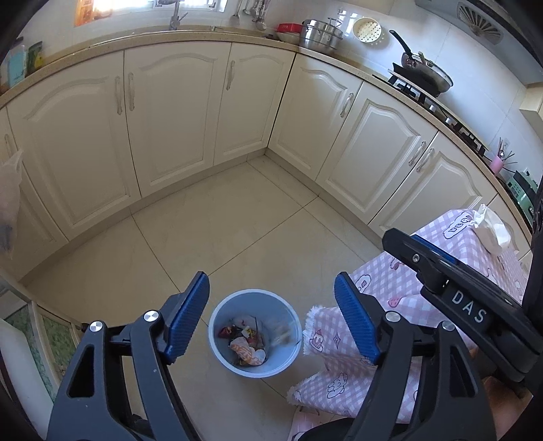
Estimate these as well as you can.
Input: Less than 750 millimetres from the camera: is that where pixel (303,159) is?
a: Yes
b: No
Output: b: No
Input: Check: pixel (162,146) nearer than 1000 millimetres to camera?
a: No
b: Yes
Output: b: Yes
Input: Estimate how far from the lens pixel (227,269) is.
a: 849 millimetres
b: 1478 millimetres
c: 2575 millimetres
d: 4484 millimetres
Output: a: 849 millimetres
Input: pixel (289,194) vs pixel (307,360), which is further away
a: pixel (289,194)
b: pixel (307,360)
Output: a: pixel (289,194)
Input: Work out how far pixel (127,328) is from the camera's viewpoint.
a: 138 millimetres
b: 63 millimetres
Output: b: 63 millimetres
